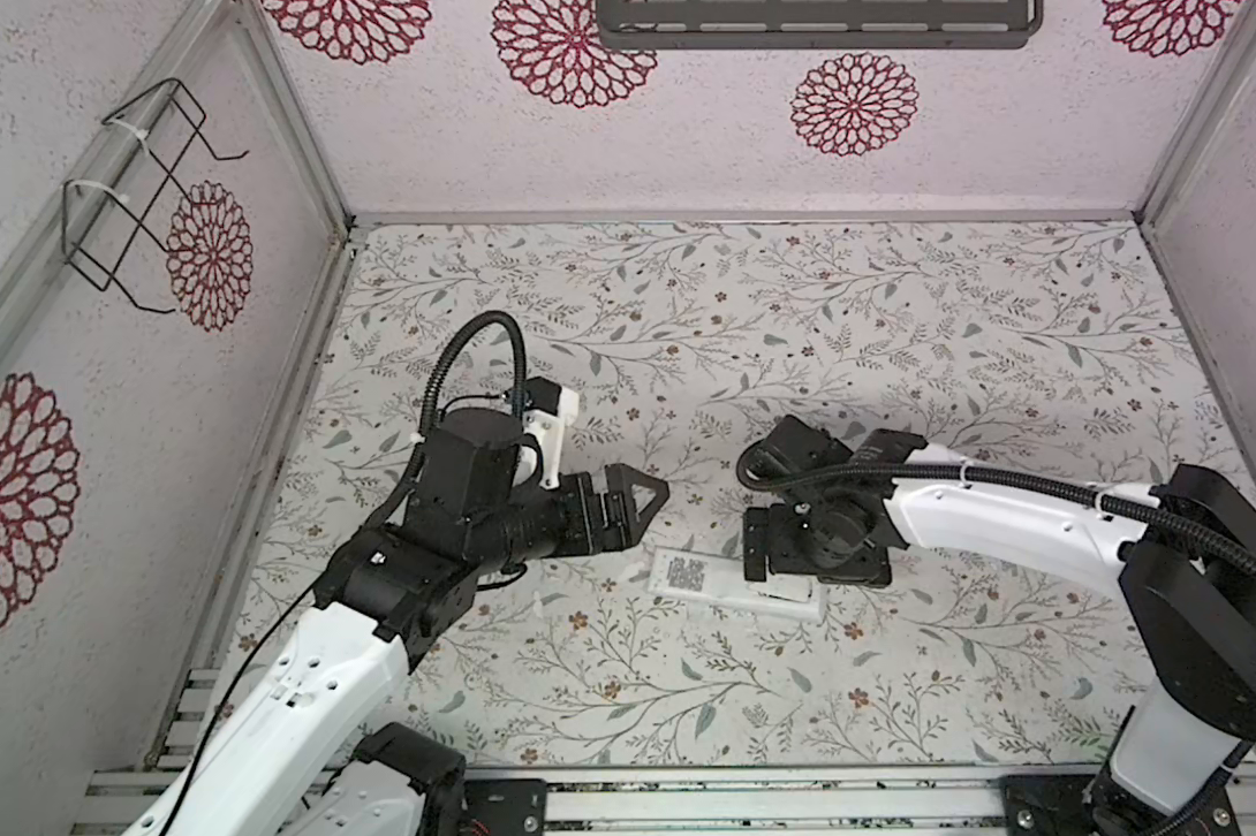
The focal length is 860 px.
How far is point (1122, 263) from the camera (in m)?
1.193
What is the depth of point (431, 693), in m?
0.829
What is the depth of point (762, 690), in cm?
83.0
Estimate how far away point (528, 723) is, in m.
0.810
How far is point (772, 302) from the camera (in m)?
1.140
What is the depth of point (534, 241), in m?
1.213
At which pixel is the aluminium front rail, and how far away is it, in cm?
(506, 828), 74.5 cm
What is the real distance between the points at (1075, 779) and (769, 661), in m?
0.290
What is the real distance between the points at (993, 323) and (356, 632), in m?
0.861
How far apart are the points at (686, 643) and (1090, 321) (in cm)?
66.6
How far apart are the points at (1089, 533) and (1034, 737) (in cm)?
41.4
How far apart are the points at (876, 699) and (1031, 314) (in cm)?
54.2
